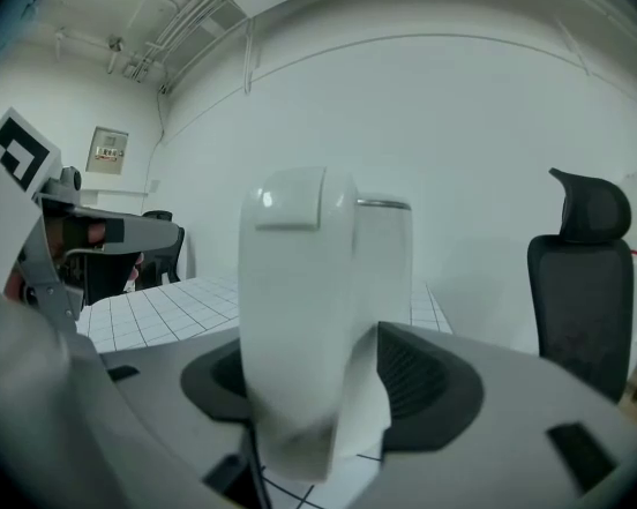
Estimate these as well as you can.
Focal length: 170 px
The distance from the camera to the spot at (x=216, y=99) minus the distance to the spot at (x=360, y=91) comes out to 15.1 in.
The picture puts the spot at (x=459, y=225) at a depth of 21.3 in.
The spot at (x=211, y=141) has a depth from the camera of 40.5 in.
